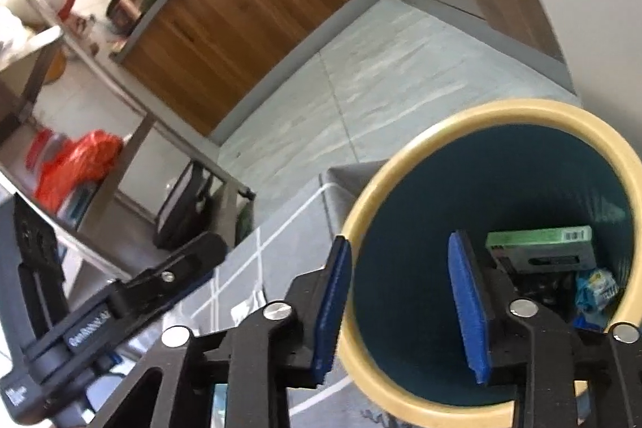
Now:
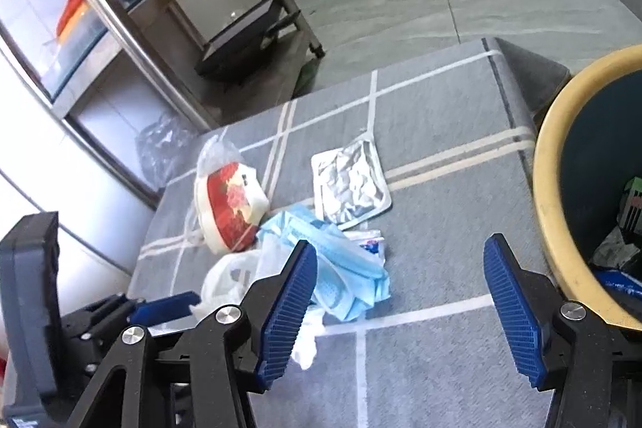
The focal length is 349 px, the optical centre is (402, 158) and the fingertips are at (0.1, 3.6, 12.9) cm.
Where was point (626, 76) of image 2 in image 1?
[421, 162]
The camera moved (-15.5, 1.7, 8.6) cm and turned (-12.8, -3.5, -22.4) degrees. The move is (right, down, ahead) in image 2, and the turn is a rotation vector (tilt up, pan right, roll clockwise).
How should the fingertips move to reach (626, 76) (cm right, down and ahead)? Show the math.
Match in image 1: (421, 162)
Lens distortion: too large to triangulate
Depth ≈ 23.7 cm
Right of the camera ≈ 18.3 cm
Down from the camera ≈ -6.8 cm
From the fingertips = (right, down, depth) - fingertips = (18.3, -6.8, 23.7) - (0.1, 3.6, 12.9) = (18.2, -10.4, 10.8) cm
Between the fingers? no
